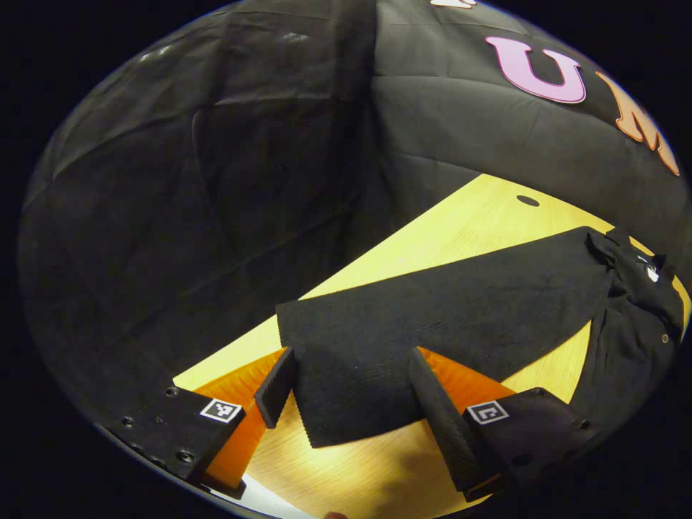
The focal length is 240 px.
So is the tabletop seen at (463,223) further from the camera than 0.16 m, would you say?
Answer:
Yep
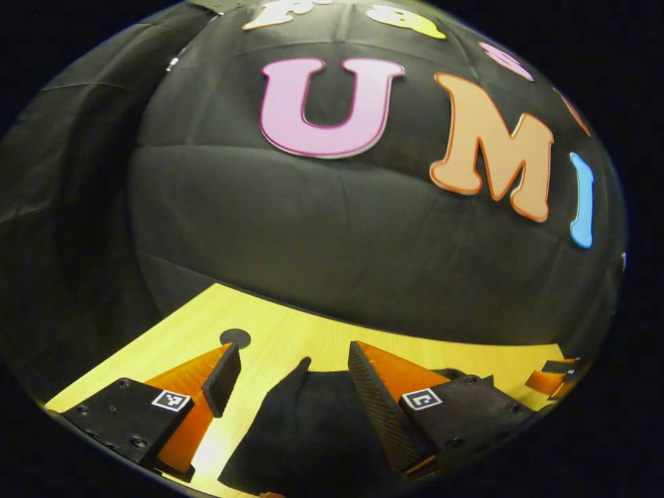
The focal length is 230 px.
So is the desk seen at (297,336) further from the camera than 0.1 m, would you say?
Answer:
Yep
